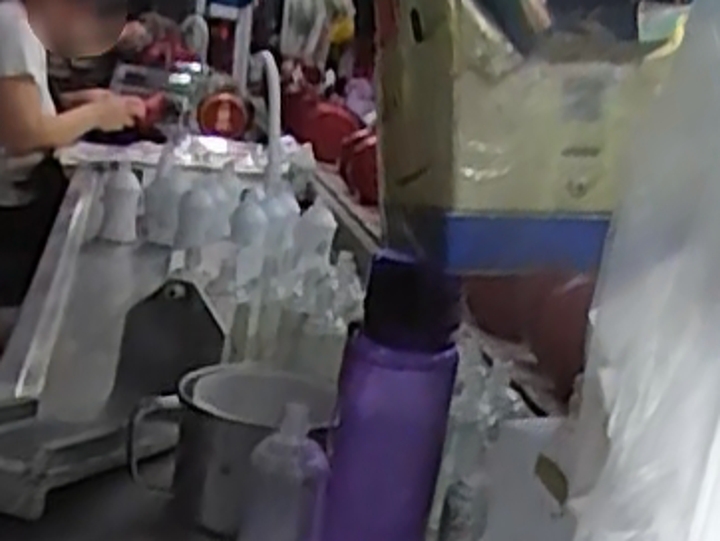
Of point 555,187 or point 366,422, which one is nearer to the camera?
point 555,187

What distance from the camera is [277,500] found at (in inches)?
31.66

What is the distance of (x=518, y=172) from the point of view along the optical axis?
1.914ft

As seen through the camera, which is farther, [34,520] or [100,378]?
[100,378]

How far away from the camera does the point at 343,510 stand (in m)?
0.818

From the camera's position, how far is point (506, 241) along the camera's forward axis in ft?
1.995

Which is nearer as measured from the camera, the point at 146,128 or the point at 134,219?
the point at 134,219

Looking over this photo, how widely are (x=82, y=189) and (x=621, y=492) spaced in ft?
6.507

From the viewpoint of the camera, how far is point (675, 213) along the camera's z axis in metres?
0.517

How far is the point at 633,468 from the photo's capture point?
46.5cm

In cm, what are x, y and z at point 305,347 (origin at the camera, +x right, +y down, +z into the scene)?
(-5.0, 7.0, 109.8)

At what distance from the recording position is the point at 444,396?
786 millimetres

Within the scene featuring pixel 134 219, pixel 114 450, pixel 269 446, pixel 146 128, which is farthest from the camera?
pixel 146 128

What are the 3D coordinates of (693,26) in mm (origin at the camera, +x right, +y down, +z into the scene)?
(145, -106, 503)

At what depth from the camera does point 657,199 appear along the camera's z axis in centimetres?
52.7

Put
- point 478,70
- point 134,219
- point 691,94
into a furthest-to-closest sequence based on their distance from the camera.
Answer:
point 134,219 > point 478,70 > point 691,94

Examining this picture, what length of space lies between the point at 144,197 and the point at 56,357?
25.66 inches

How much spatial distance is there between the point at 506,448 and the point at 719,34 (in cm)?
28.2

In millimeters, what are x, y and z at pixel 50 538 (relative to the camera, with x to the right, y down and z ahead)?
(-208, 181, 824)

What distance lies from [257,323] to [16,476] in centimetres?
41.9

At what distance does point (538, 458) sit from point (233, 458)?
277mm

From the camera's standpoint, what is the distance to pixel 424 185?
1.973ft

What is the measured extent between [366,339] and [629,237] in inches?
10.91
